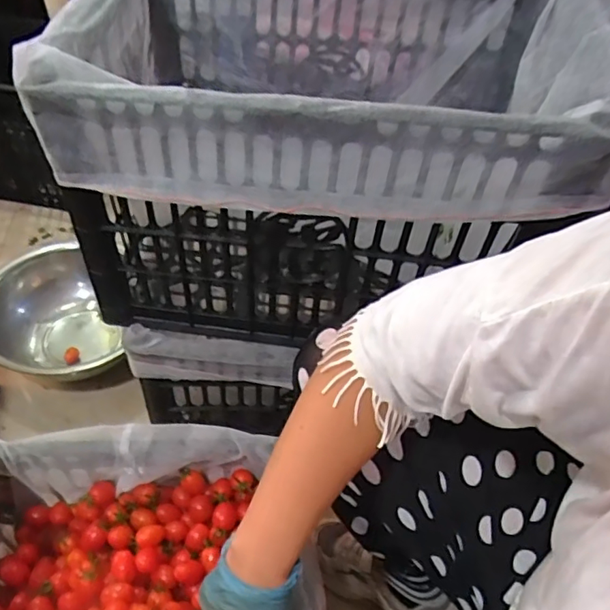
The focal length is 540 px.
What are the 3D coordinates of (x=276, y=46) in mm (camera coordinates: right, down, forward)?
(-41, -315, 745)

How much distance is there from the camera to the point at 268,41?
2.420 ft

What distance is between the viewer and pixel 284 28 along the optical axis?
726 mm

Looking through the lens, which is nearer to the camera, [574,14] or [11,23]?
[574,14]

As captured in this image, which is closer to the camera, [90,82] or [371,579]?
[90,82]

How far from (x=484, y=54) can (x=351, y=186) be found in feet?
1.100

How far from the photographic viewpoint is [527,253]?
320 mm

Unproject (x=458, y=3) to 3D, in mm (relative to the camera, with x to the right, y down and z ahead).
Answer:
(167, -328, 695)

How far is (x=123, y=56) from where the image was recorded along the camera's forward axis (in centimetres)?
62.6

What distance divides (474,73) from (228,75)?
12.22 inches

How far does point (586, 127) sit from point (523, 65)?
0.255 meters

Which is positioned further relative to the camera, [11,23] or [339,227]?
[11,23]

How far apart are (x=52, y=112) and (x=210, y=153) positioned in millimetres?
137

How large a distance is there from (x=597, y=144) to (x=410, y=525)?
0.332 m

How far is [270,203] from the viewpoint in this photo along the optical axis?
0.508 m

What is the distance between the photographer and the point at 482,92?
0.759 meters

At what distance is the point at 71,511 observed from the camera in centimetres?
57.0

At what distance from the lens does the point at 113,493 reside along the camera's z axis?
0.570m

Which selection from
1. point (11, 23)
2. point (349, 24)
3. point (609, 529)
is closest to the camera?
point (609, 529)

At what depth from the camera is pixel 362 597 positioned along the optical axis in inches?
27.76

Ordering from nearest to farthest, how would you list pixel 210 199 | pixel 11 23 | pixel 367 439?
1. pixel 367 439
2. pixel 210 199
3. pixel 11 23

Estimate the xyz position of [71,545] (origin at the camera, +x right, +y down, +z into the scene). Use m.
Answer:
(-0.250, 0.257, 0.523)

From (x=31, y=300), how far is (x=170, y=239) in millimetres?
509
